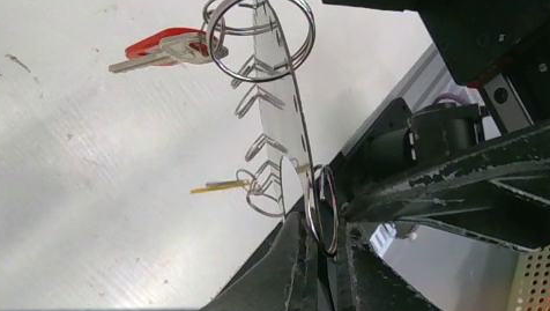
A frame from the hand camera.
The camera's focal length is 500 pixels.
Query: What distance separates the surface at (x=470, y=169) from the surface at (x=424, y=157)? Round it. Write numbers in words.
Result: thirty-seven centimetres
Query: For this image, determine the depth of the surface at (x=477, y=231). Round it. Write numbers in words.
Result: fifteen centimetres
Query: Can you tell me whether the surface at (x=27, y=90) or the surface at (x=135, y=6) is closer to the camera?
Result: the surface at (x=27, y=90)
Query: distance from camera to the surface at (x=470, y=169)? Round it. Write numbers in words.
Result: twelve centimetres
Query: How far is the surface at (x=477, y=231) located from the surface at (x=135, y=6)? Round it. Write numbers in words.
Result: thirty-seven centimetres
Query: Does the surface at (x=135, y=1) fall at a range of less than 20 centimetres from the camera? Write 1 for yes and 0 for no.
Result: 0
